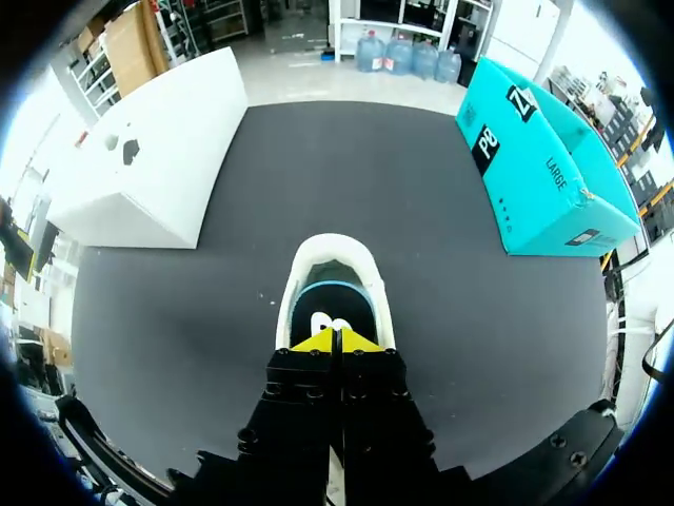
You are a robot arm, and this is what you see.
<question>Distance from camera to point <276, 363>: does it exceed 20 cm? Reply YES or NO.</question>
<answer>NO</answer>
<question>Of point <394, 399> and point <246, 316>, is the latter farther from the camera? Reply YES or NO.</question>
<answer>YES</answer>
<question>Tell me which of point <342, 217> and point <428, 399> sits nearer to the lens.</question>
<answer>Point <428, 399></answer>
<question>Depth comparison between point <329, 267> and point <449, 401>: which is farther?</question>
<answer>Point <449, 401></answer>
